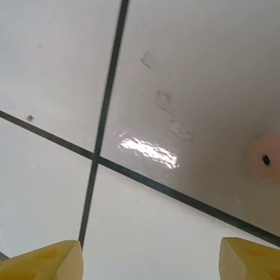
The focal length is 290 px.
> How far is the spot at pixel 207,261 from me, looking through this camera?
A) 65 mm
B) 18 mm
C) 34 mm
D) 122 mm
D)
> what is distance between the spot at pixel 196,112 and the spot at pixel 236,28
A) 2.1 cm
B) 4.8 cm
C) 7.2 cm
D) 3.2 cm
D)
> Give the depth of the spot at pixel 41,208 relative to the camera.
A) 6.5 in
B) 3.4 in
A)
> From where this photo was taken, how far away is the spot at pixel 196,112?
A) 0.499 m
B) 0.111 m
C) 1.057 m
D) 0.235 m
B)
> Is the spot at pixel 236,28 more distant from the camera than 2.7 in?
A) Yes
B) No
A)
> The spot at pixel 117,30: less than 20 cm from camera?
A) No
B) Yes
B)
